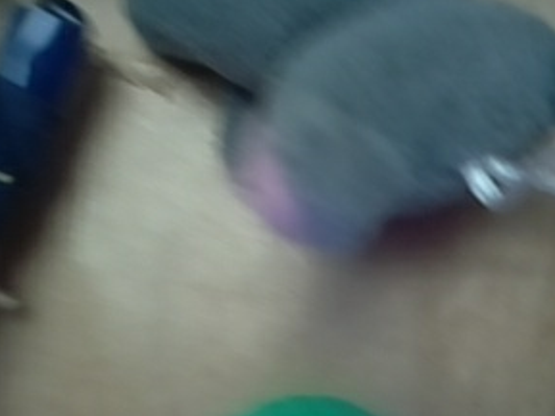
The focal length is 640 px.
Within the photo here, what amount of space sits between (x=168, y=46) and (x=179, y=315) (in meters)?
0.044

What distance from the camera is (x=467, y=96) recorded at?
0.233ft

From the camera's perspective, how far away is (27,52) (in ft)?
0.315

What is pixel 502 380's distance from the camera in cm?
10.6

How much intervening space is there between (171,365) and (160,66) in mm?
52

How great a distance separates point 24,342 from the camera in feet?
0.359

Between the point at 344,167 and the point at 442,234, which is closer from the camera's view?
the point at 344,167

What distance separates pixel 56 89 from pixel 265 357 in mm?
55

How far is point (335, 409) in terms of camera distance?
0.284ft

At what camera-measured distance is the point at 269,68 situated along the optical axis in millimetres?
87

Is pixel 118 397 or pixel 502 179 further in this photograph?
pixel 118 397

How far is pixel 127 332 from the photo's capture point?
0.358ft

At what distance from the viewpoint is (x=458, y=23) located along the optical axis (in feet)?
0.244

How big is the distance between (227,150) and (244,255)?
0.018 metres

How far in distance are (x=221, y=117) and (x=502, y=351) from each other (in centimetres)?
6.2

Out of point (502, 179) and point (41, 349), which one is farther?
point (41, 349)

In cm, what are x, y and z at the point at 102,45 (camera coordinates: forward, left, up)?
(11.6, 3.1, 2.9)

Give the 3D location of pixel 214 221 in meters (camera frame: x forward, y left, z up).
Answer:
(0.111, 0.011, -0.002)

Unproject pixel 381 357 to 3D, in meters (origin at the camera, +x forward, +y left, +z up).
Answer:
(0.107, -0.018, -0.025)

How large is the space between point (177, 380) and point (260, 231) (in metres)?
0.030

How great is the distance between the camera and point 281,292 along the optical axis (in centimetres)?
10.9
